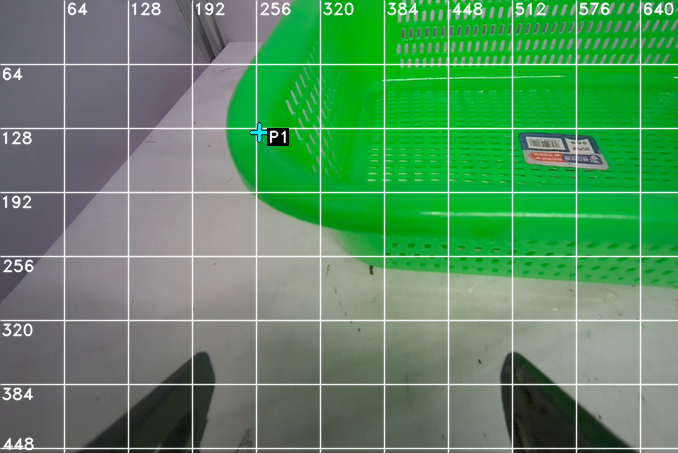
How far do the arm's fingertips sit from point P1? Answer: 8.6 cm
